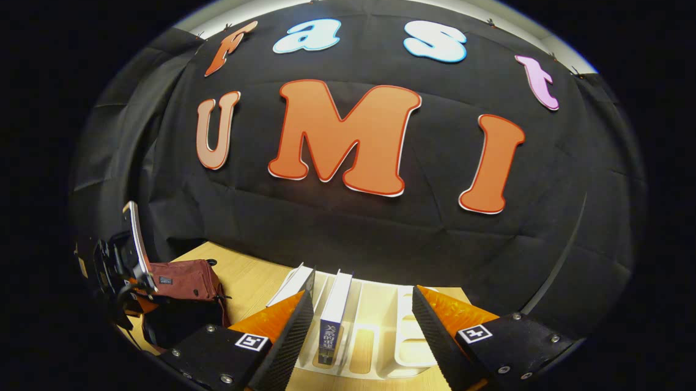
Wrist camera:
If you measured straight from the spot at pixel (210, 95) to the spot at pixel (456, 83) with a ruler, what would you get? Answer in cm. 76.7 centimetres
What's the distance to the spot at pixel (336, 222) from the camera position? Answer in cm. 51.4 centimetres
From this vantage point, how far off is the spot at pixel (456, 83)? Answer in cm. 34.5 centimetres
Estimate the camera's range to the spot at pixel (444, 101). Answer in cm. 36.3 centimetres
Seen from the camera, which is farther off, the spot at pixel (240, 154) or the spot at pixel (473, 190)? the spot at pixel (240, 154)
